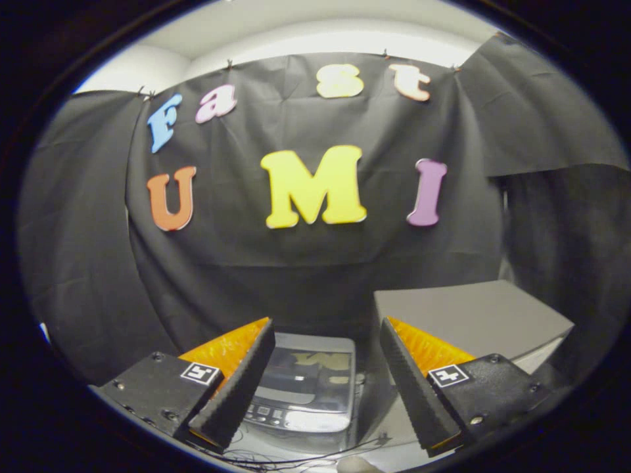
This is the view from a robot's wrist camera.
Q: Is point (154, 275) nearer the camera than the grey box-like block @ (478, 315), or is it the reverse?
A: grey box-like block @ (478, 315)
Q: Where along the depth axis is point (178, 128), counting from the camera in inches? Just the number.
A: 28.7
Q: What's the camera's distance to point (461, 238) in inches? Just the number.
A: 28.9
